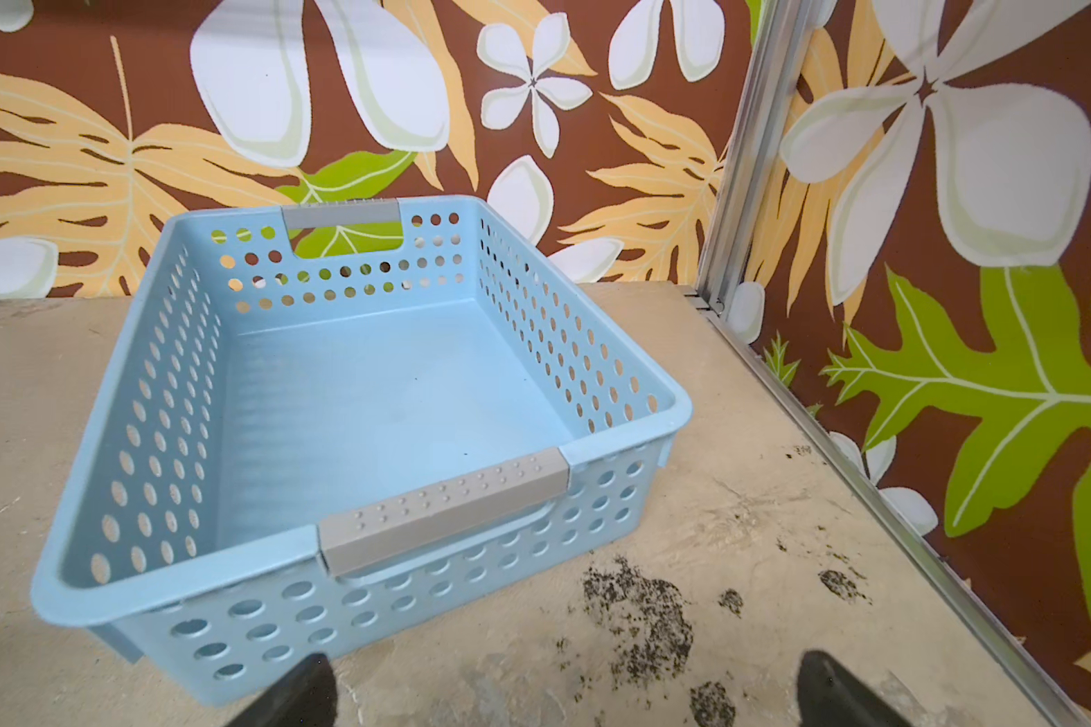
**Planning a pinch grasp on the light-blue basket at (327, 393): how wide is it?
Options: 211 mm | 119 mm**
211 mm

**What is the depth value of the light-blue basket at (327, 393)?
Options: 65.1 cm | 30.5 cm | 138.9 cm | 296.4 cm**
30.5 cm

